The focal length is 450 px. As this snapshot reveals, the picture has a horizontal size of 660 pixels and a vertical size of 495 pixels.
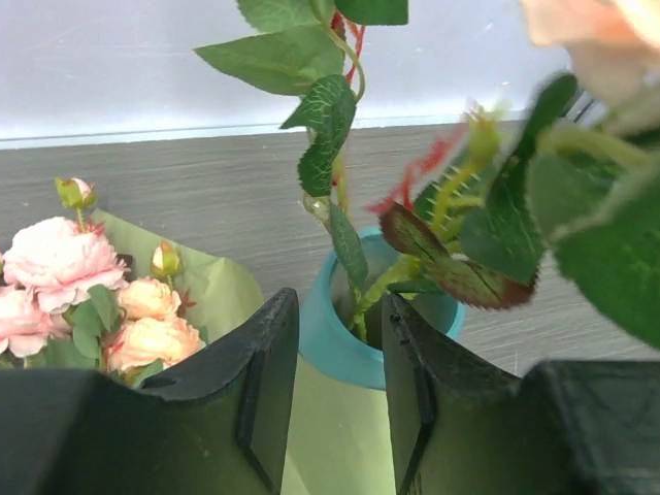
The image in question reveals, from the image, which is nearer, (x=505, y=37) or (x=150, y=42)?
(x=150, y=42)

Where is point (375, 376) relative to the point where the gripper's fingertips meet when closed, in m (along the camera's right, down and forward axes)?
(0.018, 0.040, 0.052)

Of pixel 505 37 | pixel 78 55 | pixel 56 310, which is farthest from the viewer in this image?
pixel 505 37

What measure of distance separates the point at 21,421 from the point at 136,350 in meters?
0.326

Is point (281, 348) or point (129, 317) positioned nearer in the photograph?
point (281, 348)

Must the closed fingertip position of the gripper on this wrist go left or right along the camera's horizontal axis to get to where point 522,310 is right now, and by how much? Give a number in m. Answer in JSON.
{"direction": "right", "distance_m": 0.198}

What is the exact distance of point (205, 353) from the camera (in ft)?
0.311

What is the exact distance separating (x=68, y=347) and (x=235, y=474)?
1.025 ft

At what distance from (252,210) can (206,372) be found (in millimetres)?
396

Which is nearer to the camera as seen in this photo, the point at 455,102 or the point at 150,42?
the point at 150,42

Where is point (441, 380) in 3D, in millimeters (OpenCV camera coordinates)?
(19, 22, 74)

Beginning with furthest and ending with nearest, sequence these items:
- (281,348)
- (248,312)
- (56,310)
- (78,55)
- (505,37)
1. (505,37)
2. (78,55)
3. (248,312)
4. (56,310)
5. (281,348)

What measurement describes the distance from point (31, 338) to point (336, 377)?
0.246m

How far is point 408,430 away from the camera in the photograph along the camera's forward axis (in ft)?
0.276

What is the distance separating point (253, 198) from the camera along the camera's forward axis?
47.6cm

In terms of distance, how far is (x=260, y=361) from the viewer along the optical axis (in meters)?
0.088

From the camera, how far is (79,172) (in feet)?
1.513

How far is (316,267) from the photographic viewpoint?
447 mm

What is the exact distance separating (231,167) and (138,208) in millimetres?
105

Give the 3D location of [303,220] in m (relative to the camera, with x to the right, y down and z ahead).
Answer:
(-0.027, -0.029, 0.472)

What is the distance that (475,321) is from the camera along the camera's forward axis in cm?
44.3

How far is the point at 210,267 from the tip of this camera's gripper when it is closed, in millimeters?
288

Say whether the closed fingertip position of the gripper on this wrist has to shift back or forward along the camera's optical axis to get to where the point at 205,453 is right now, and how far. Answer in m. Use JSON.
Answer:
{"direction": "back", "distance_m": 0.094}

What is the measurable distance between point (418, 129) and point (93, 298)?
16.38 inches

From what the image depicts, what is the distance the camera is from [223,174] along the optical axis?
485 millimetres

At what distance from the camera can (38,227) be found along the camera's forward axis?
0.367 m

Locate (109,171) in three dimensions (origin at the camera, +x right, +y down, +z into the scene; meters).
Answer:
(-0.227, -0.078, 0.467)
